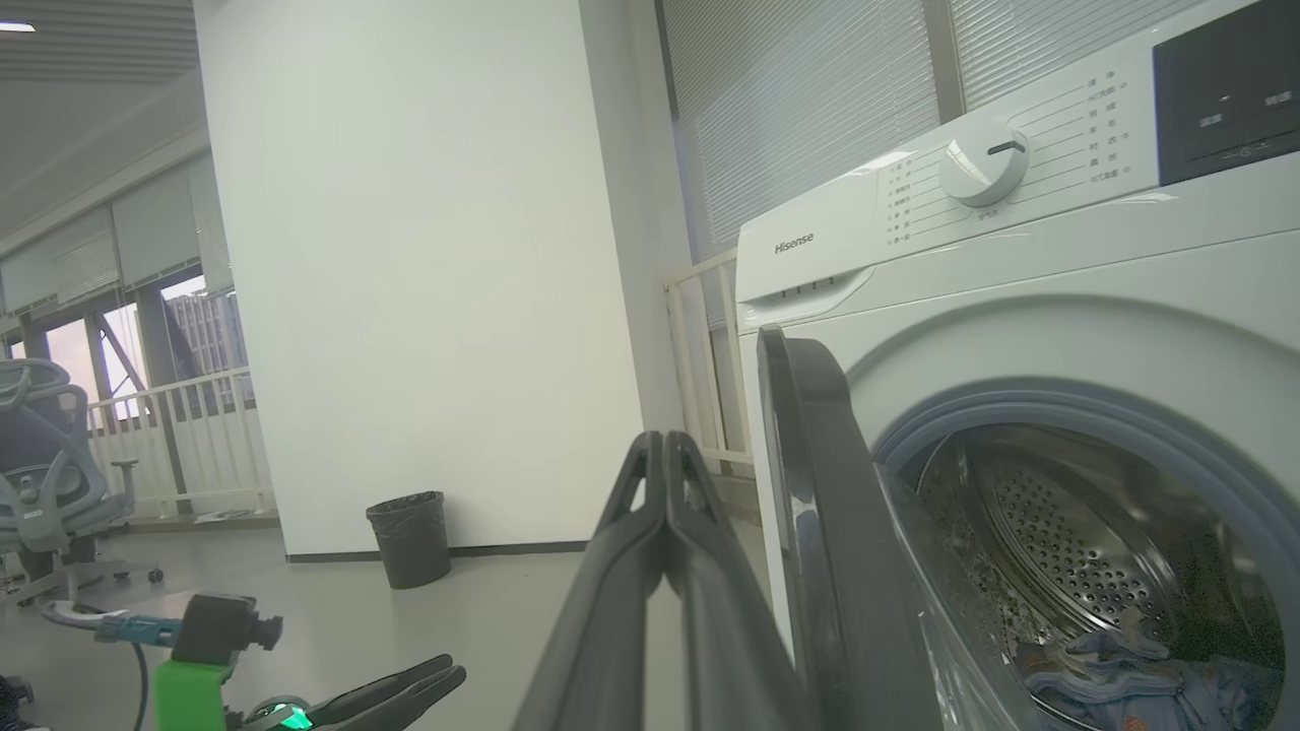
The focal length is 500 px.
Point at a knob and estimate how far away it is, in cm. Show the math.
Location: (986, 155)
Opposite edges: (984, 129), (984, 205)
Size in pixels = 205 − 129 = 76 px
Real size ≈ 5.3 cm
Depth = focal length × real size / size in pixels = 500 × 5.3 / 76 = 34.9 cm
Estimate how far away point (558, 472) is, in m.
1.71
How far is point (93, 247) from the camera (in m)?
3.18
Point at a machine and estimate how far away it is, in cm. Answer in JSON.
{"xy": [1018, 297], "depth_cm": 33.0}
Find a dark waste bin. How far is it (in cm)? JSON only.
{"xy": [417, 544], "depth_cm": 162.4}
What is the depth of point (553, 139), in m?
1.54
